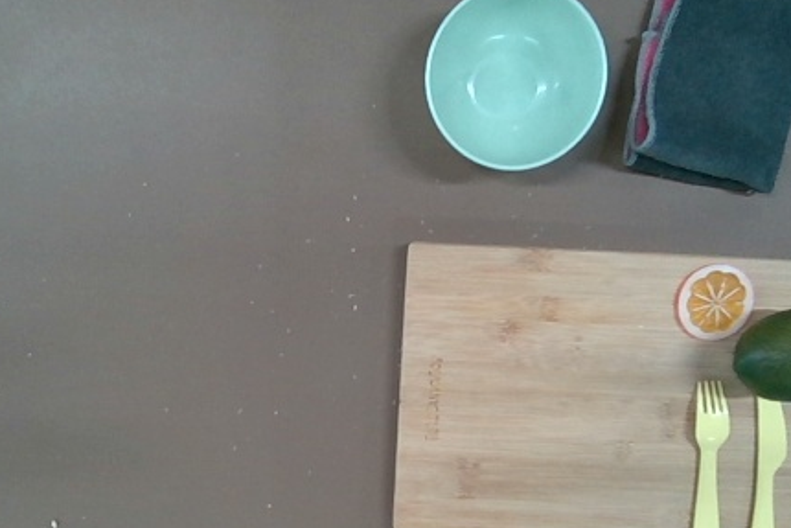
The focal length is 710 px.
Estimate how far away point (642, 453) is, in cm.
56.4
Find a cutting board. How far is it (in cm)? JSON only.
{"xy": [552, 368], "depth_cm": 55.0}
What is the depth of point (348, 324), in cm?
56.3
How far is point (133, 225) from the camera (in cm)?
55.1
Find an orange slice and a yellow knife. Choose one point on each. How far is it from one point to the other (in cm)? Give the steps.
Orange slice: at (716, 295), depth ≈ 53.0 cm
Yellow knife: at (773, 431), depth ≈ 55.0 cm
Difference in the image plane ≈ 11.8 cm
Depth difference = 55.0 − 53.0 = 2.0 cm
Distance = √(difference in the image plane² + depth difference²) = √(11.8² + 2.0²) = 12.0 cm
